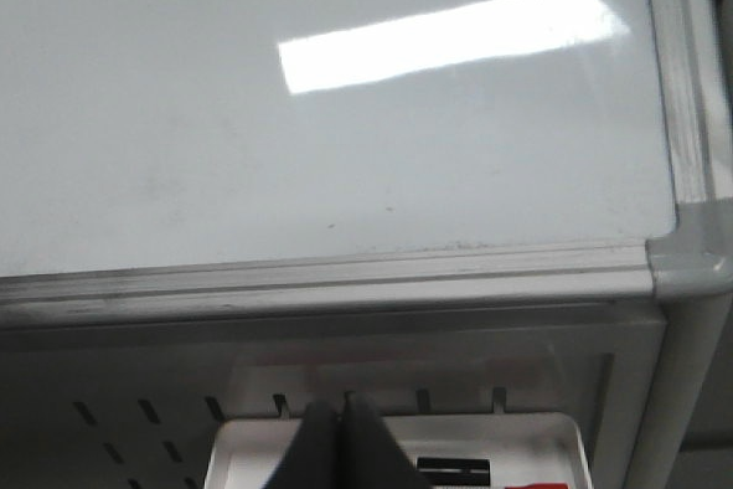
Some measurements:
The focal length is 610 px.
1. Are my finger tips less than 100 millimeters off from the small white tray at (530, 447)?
No
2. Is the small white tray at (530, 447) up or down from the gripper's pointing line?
Down
